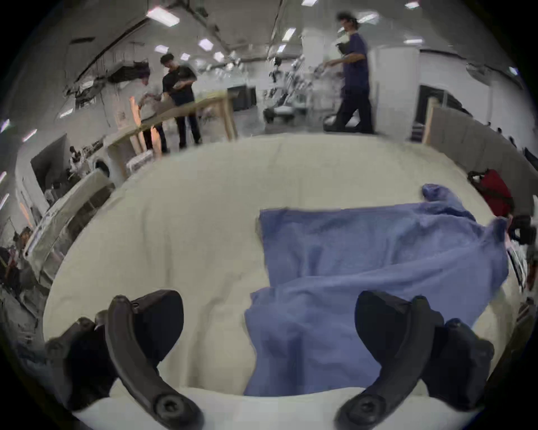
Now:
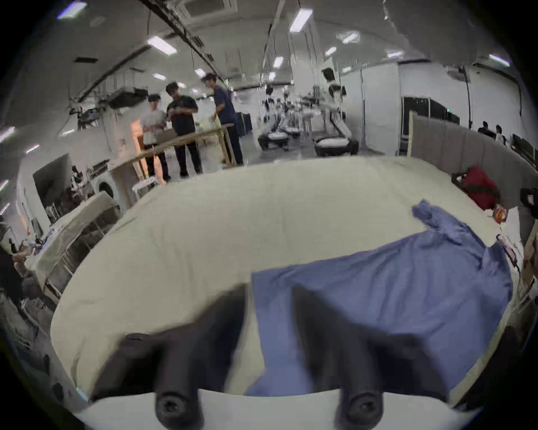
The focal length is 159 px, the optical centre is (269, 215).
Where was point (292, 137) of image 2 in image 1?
[300, 113]
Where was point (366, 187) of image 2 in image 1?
[379, 171]
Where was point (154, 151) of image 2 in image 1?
[151, 123]
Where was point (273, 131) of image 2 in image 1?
[279, 105]
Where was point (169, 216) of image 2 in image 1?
[157, 192]
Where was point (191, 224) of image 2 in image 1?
[178, 202]
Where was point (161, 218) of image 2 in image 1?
[149, 195]
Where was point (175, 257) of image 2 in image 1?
[156, 242]
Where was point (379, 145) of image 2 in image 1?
[391, 130]
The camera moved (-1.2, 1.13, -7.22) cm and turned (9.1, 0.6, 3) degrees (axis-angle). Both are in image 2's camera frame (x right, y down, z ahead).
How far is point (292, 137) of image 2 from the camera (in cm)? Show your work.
Same point in image 1: (300, 113)
Lens distortion: too large to triangulate
Depth by eye ≈ 427.5 cm
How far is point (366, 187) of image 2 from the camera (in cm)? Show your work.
Same point in image 1: (379, 171)
Lens distortion: too large to triangulate
Depth by eye ≈ 53.2 cm
